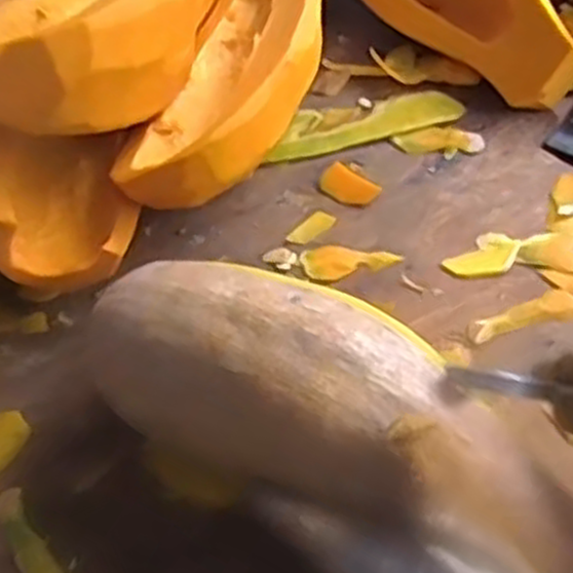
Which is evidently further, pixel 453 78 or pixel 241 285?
pixel 453 78

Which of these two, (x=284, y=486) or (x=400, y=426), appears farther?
(x=284, y=486)

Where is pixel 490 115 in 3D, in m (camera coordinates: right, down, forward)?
(0.161, -0.133, 0.625)

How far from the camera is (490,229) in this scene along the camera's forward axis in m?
0.554

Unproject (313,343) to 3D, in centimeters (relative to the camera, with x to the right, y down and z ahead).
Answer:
(1.4, 2.8, 37.6)

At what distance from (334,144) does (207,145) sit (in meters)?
0.155

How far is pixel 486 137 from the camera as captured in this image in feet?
2.001

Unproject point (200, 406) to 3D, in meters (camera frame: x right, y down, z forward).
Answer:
(-0.040, 0.059, 0.391)

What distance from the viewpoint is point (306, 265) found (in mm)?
554

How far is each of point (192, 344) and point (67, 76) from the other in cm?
16.5

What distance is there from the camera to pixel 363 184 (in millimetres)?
587

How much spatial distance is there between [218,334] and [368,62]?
14.49 inches

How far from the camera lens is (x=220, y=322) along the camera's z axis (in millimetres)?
393

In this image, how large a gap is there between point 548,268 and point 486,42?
201 millimetres

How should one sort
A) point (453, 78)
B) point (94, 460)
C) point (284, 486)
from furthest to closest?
point (453, 78) → point (94, 460) → point (284, 486)

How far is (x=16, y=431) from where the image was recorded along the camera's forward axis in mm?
502

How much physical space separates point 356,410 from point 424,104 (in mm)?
349

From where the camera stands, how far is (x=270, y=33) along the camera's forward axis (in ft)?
1.862

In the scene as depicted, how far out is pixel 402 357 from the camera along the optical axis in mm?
378

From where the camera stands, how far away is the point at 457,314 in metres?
0.517

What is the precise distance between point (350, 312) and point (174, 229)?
231 millimetres

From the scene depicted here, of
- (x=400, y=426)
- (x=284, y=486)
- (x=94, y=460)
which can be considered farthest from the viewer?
(x=94, y=460)
